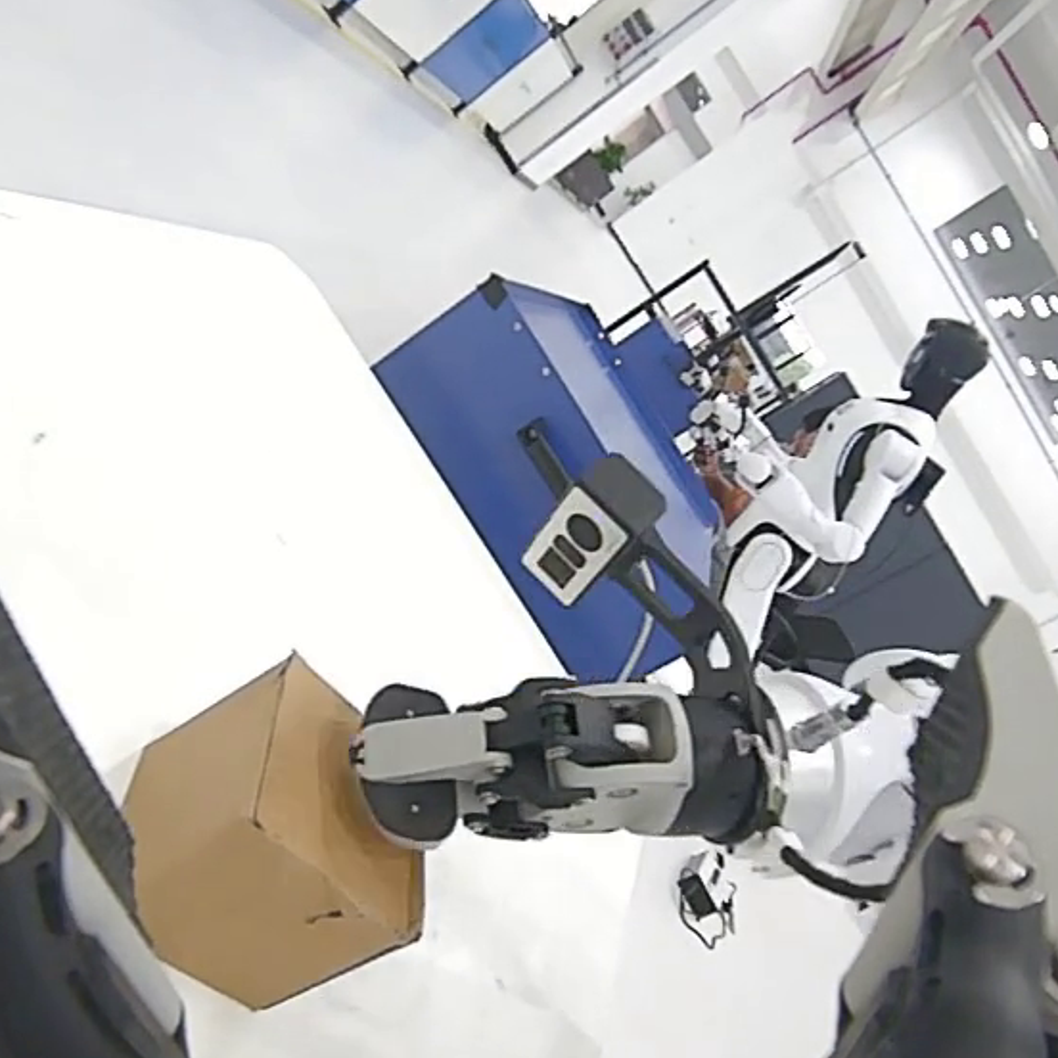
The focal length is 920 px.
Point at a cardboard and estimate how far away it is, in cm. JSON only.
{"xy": [265, 876], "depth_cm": 29.7}
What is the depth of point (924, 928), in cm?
7.8
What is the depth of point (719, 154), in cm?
660.3
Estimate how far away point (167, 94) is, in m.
2.592
